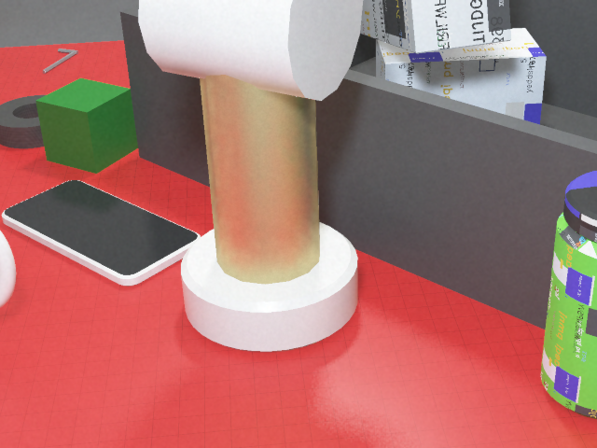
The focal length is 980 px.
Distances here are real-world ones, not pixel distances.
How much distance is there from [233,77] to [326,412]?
0.594ft

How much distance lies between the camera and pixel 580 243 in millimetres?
458

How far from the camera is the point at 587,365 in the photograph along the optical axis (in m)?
0.481

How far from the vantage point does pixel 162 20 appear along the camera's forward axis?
1.613ft

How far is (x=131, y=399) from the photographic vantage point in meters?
0.530

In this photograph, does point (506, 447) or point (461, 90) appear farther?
point (461, 90)

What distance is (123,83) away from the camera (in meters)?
0.928

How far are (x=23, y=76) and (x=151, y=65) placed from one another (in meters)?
0.275

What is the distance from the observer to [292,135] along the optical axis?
0.519 metres

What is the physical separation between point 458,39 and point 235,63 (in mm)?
202

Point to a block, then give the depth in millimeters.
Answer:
(88, 125), 746 millimeters

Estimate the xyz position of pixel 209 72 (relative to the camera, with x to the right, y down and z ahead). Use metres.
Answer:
(-0.046, -0.078, 0.504)

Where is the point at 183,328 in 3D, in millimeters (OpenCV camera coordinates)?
(-69, 62, 585)

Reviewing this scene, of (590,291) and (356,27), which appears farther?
(356,27)

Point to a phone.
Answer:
[101, 231]

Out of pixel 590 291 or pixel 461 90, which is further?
pixel 461 90

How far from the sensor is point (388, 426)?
19.82 inches

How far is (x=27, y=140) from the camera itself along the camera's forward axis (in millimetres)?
807

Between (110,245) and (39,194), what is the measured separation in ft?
0.328
